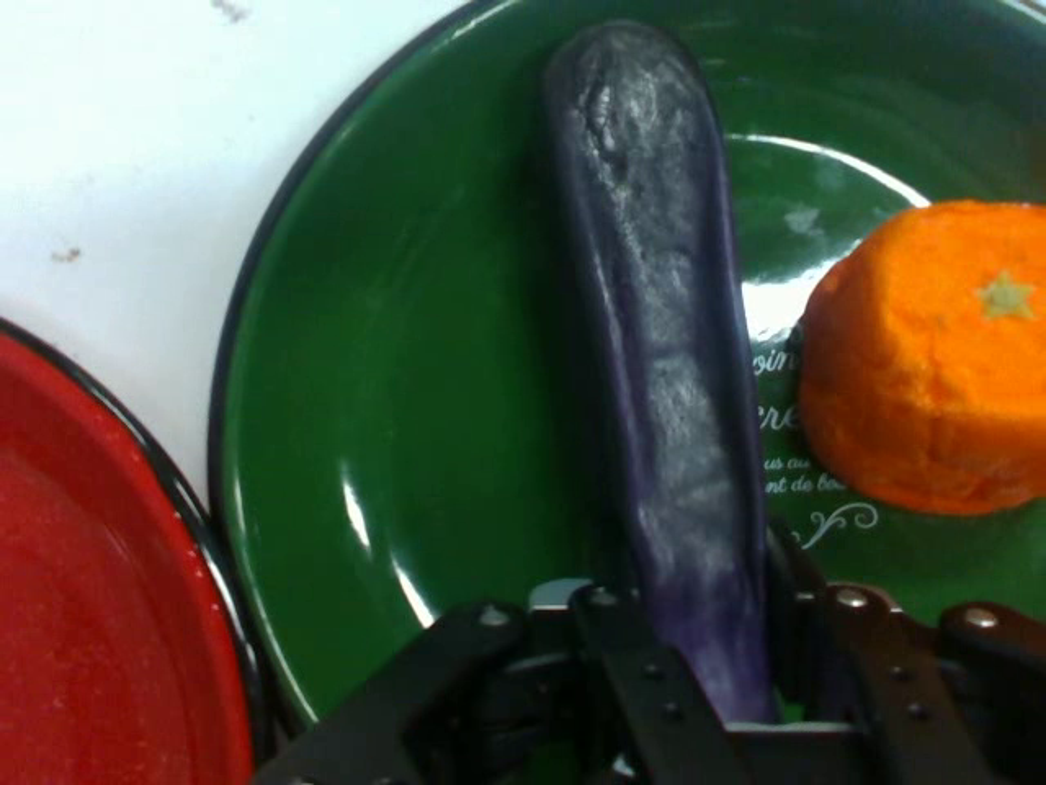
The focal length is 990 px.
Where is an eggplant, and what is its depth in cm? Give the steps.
Location: (661, 326)
Endpoints: (609, 388), (749, 361)
Size in pixels = √((749 − 609)² + (388 − 361)²) = 143 px
Actual size ≈ 2.6 cm
Depth = focal length × actual size ÷ size in pixels = 990 × 2.6 ÷ 143 = 18.0 cm
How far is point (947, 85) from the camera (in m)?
0.229
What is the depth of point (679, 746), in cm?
9.7
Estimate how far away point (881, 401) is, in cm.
18.6
